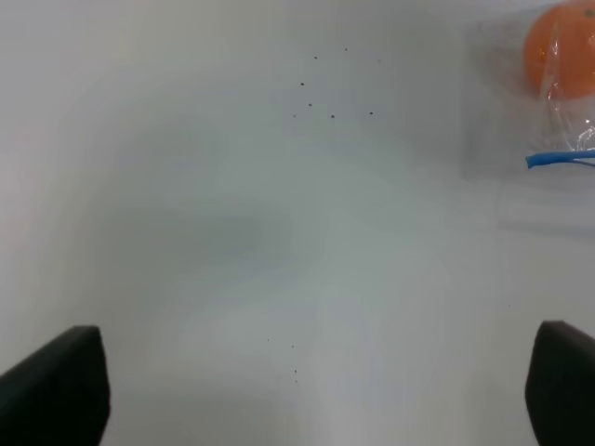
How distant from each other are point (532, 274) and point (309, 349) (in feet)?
0.576

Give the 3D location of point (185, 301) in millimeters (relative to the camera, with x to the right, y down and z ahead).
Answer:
(-84, 54, 405)

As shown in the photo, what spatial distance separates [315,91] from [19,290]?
0.285m

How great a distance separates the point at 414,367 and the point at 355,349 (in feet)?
0.134

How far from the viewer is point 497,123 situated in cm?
48.8

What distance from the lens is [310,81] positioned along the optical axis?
19.84 inches

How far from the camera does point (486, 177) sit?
1.509ft

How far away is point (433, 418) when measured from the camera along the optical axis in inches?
14.33

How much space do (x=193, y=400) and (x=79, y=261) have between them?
0.137 m

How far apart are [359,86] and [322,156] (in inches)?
3.31

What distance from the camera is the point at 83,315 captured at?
0.401 m

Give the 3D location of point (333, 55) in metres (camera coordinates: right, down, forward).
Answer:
(0.028, -0.157, 0.520)

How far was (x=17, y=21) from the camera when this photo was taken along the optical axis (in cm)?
53.1

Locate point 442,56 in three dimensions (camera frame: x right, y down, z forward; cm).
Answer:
(12.9, -15.7, 52.4)

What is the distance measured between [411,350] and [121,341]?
200 millimetres

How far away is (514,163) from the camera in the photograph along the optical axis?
1.534ft

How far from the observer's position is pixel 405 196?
1.473 ft

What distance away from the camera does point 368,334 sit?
395mm

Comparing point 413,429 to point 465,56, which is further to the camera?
point 465,56
